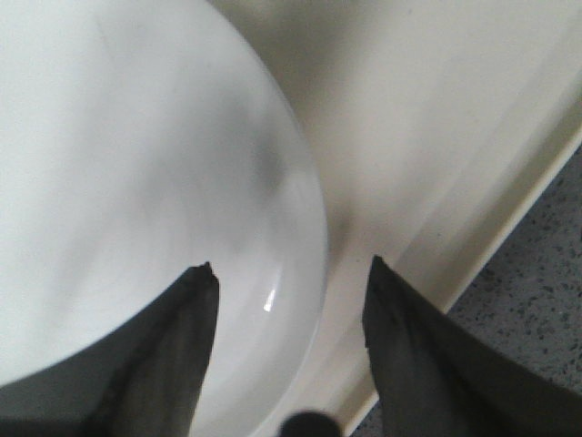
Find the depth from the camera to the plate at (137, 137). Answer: Around 15.2 cm.
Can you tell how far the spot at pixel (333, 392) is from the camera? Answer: Around 16.3 cm.
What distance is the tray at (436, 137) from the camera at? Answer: Around 14.4 cm.
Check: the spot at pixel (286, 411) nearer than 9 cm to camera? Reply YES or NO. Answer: NO.
